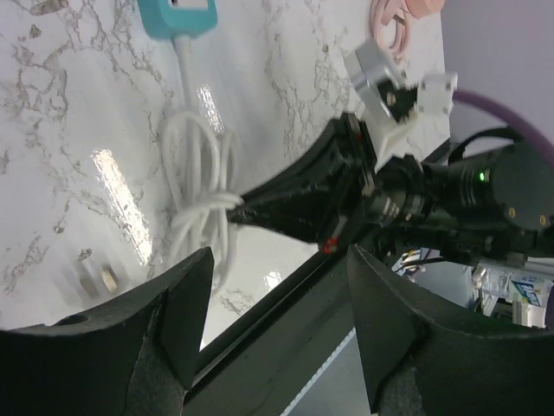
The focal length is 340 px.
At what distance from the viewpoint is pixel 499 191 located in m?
0.201

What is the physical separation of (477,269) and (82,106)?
3.194ft

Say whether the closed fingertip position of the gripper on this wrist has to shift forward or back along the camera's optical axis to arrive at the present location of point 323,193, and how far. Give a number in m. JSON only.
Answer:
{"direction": "forward", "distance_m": 0.111}

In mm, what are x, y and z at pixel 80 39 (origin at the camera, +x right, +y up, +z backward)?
(-138, 117, -231)

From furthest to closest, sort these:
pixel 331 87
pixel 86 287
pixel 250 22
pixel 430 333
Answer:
pixel 331 87
pixel 250 22
pixel 86 287
pixel 430 333

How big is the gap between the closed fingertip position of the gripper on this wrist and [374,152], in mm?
128

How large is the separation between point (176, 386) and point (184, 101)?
244 millimetres

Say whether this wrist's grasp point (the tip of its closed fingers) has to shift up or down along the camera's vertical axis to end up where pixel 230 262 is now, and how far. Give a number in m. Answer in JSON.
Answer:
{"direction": "down", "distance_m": 0.030}

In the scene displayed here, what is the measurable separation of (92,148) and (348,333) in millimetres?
412

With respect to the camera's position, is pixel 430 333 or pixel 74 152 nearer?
pixel 430 333

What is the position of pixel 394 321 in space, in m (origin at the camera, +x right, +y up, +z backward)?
(0.028, -0.028, -0.085)

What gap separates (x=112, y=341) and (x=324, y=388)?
47.3cm

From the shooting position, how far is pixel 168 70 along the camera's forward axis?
0.904ft

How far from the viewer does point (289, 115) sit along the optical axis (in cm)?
37.5

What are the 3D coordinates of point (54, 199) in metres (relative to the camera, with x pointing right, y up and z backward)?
(-0.156, 0.006, -0.230)

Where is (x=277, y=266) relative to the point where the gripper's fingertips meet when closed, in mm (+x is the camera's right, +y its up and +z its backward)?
(-4, -46, -237)

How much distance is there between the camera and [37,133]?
21.9 centimetres

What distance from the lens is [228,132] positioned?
31.2 cm

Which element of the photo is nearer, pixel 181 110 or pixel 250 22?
pixel 181 110

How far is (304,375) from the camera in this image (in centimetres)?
43.2

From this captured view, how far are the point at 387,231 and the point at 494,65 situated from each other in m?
0.418

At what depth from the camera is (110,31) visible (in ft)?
0.797

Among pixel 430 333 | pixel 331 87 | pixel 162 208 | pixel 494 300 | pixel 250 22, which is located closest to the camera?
pixel 430 333

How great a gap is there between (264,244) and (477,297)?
81.7 cm

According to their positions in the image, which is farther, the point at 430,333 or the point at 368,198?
the point at 368,198

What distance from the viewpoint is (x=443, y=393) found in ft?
0.209

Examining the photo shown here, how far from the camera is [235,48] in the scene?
1.041ft
